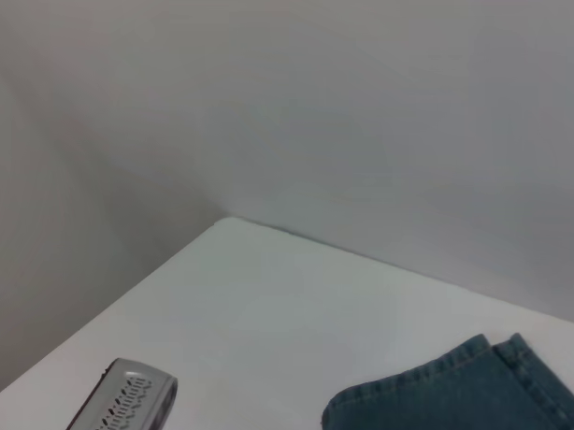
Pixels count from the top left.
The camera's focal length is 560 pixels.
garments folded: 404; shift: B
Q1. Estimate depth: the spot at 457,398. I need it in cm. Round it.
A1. The spot at 457,398 sits about 49cm away.

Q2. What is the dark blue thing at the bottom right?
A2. A piece of folded fabric, perhaps denim

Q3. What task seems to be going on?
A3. The robot seems to be handling or folding a piece of clothing on a white table.

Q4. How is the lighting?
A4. Dim and soft

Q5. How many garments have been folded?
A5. 404 garments have been folded.

